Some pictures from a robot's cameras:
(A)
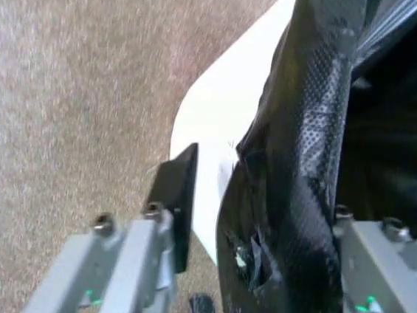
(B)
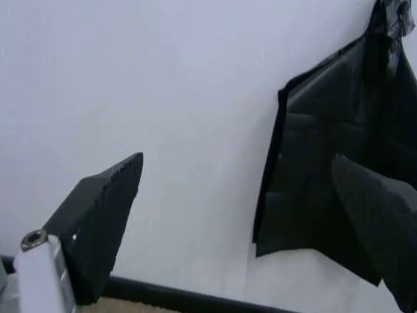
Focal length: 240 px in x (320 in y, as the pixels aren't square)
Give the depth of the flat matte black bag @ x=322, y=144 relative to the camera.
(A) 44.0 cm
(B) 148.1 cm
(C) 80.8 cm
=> (A) 44.0 cm
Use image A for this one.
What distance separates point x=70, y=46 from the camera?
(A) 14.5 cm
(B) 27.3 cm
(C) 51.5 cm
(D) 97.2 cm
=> (B) 27.3 cm
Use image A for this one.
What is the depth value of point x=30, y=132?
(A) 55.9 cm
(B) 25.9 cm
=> (B) 25.9 cm
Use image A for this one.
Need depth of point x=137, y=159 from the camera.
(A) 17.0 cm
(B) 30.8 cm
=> (B) 30.8 cm
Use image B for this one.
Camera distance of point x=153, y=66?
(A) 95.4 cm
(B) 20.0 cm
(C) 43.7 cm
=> (C) 43.7 cm
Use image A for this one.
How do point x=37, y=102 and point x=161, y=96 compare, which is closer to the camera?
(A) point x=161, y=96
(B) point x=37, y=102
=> (B) point x=37, y=102
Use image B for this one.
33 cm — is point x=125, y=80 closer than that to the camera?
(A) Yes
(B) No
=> (B) No
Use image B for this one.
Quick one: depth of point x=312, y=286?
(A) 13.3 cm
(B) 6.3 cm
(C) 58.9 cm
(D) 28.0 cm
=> (C) 58.9 cm
